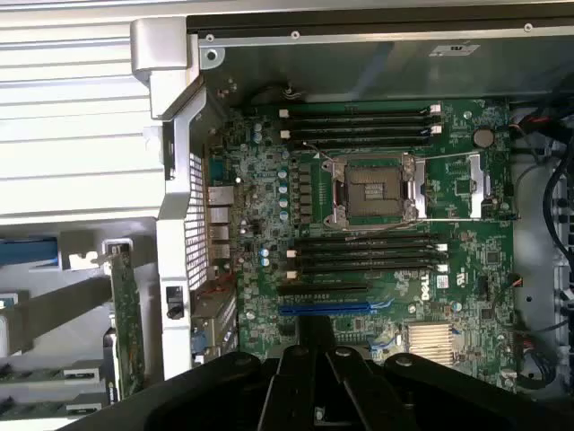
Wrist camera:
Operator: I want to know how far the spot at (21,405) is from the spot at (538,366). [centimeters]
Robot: 54.5
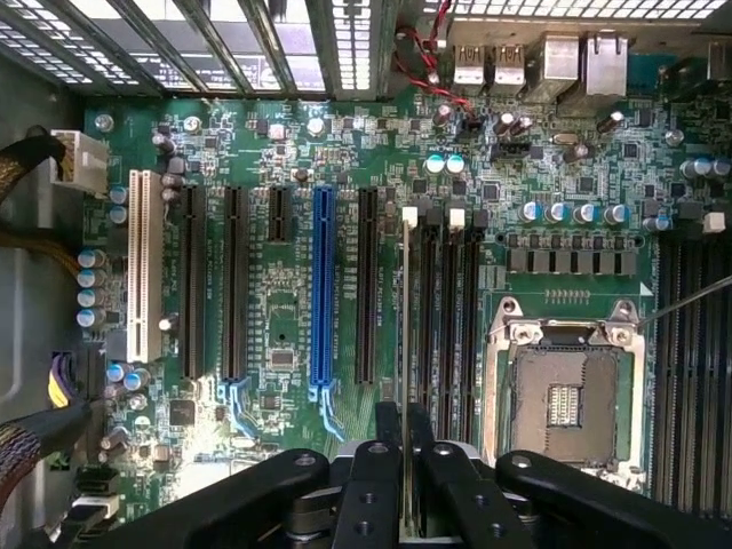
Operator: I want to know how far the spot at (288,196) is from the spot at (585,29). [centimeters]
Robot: 14.1
